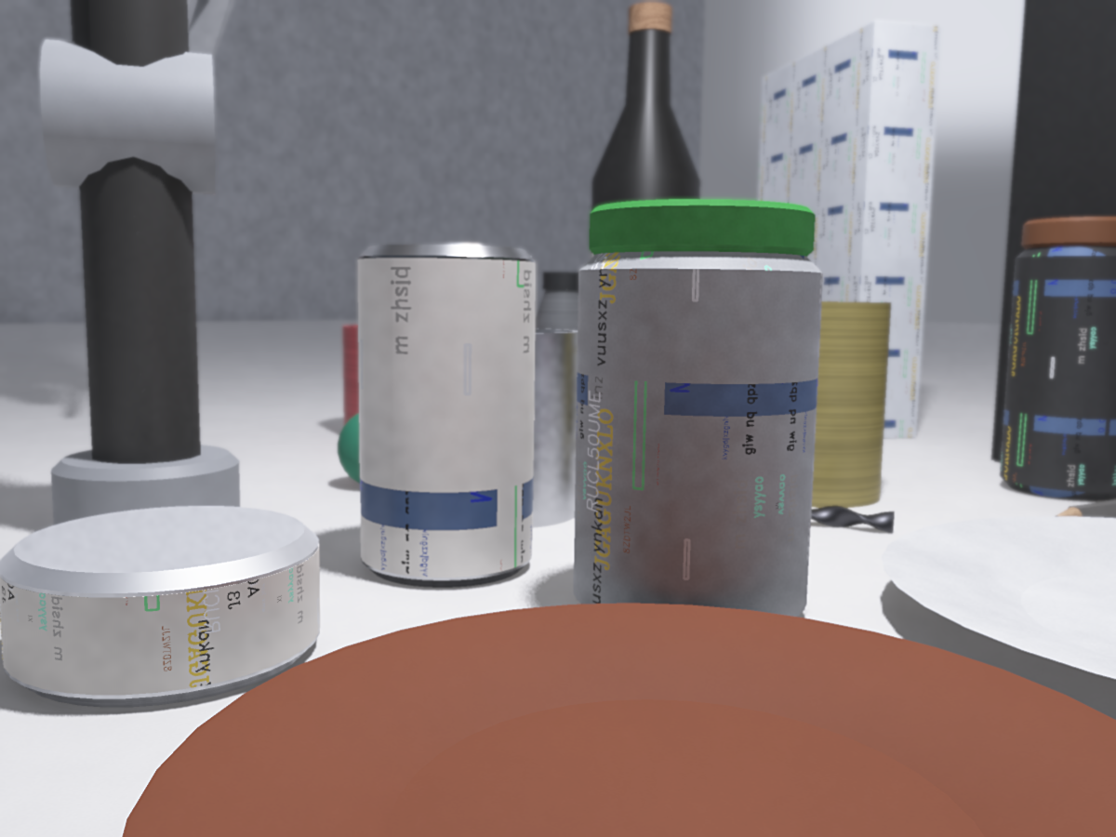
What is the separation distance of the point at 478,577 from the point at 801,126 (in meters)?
0.59

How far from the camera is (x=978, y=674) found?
235mm

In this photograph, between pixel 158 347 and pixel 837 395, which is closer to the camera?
pixel 158 347

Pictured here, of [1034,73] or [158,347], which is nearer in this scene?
[158,347]

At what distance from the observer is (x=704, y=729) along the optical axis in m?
0.23

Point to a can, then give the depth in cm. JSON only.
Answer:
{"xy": [445, 412], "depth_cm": 33.4}

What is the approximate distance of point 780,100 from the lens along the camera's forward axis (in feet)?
2.75

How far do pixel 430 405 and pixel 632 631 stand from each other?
0.369 feet

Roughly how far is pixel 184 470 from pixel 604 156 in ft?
1.26

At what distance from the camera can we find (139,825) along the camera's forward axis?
16.2 cm

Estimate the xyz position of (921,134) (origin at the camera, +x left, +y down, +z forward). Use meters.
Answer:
(-0.268, -0.210, 0.710)

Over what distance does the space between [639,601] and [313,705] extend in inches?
4.31

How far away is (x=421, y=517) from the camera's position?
33.9cm

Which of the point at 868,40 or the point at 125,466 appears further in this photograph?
the point at 868,40

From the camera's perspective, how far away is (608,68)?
16.053ft

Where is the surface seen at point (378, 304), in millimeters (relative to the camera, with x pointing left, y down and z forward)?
(63, -40, 337)

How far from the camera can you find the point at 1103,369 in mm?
500

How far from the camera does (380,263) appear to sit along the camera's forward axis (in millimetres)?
334
